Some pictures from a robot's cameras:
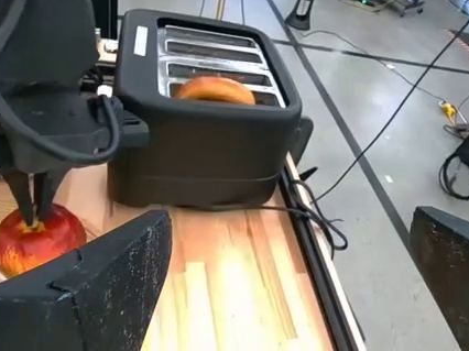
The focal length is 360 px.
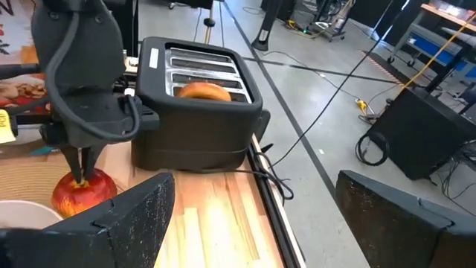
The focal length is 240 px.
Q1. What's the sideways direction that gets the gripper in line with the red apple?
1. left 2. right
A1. 1.

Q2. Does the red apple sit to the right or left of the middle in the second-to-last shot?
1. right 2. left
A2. 2.

